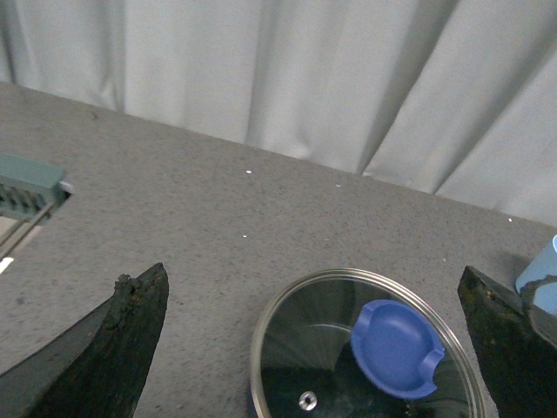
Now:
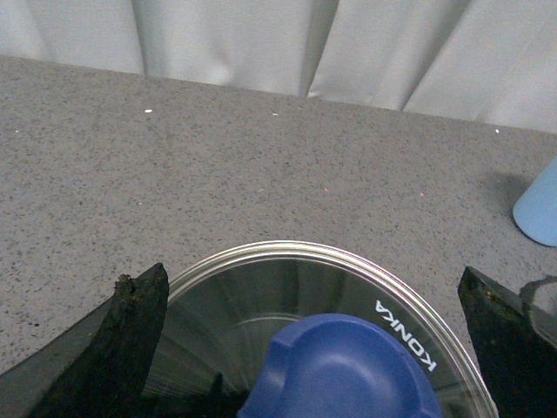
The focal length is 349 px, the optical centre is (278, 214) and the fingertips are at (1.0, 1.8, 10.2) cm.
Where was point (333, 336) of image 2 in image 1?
[391, 311]
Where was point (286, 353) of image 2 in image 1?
[370, 314]
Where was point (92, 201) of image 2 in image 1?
[213, 230]
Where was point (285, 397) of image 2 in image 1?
[368, 334]
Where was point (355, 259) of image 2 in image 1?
[395, 285]
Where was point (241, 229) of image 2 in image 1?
[312, 264]
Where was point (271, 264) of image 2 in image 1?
[337, 283]
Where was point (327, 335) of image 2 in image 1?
[388, 310]
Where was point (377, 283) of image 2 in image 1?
[410, 303]
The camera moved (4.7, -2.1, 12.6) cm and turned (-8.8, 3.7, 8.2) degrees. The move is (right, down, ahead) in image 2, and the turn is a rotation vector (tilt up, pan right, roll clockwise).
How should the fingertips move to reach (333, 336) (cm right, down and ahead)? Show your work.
Match in image 1: (391, 311)
Lens distortion: small
With the camera's turn undone = (391, 311) rotated by (8.8, -3.7, -8.2) degrees = (372, 240)
Shift in y = 240 - 336 = -96 px
Pixels from centre = 240 - 214 = 26 px
Depth = (focal length × move down - pixels from centre × move ahead) / shift = (349 × (-2.1) - 26 × 12.6) / (-96) = (-732.9 - 327.6) / (-96) = -1060.5 / (-96) = 11.0 cm
Right of the camera = (x - centre x) × depth / focal length = (333 - 278) × 11.0 / 349 = 1.7 cm
Down from the camera = (y - centre y) × depth / focal length = (336 - 214) × 11.0 / 349 = 3.8 cm
Offset = (right, down, depth) - fingertips = (1.7, 3.8, 11.0) - (1.0, 1.8, 10.2) = (0.7, 2.0, 0.8) cm
Between the fingers? no
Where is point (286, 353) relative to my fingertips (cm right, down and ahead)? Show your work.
Match in image 1: (370, 314)
Lens distortion: small
With the camera's turn undone = (370, 314) rotated by (8.8, -3.7, -8.2) degrees = (353, 245)
Shift in y = 245 - 353 = -108 px
Pixels from centre = 245 - 214 = 31 px
Depth = (focal length × move down - pixels from centre × move ahead) / shift = (349 × (-2.1) - 31 × 12.6) / (-108) = (-732.9 - 390.6) / (-108) = -1123.5 / (-108) = 10.4 cm
Right of the camera = (x - centre x) × depth / focal length = (286 - 278) × 10.4 / 349 = 0.2 cm
Down from the camera = (y - centre y) × depth / focal length = (353 - 214) × 10.4 / 349 = 4.1 cm
Offset = (right, down, depth) - fingertips = (0.2, 4.1, 10.4) - (1.0, 1.8, 10.2) = (-0.8, 2.3, 0.2) cm
Between the fingers? no
